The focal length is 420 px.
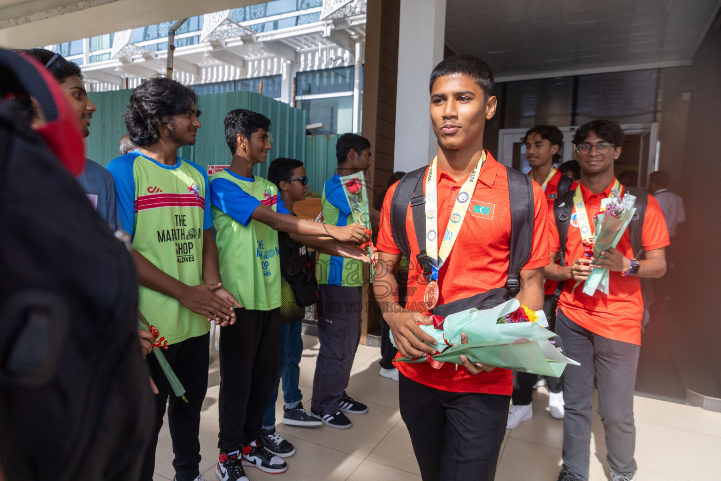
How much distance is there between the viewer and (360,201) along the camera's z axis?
2.69 m

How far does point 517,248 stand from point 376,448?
2057 millimetres

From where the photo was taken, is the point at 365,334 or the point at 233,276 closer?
the point at 233,276

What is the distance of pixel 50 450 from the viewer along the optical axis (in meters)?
0.45

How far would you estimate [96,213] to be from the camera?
1.57 ft

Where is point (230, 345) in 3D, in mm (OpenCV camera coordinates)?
(-760, 617, 2445)

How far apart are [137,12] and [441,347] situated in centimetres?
703

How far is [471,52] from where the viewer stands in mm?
7648

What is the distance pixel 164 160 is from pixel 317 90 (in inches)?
470

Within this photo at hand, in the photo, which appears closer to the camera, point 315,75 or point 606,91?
point 606,91

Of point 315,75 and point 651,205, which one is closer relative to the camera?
point 651,205

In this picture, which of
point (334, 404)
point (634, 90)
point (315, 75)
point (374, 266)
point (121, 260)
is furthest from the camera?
point (315, 75)

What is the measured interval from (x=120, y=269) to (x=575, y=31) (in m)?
7.90

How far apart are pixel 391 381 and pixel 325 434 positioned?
1.15 meters

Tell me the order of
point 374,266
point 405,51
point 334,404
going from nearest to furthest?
1. point 374,266
2. point 334,404
3. point 405,51

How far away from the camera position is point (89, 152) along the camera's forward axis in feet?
24.2

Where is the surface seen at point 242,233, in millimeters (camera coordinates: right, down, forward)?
(-706, -41, 2508)

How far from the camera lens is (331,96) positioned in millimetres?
12953

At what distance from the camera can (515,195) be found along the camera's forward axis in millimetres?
1595

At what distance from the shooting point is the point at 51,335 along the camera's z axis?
43 centimetres

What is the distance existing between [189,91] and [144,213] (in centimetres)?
73

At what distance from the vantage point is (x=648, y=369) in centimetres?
460

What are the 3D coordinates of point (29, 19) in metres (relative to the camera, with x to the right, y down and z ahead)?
(-5.40, -3.60, 6.82)
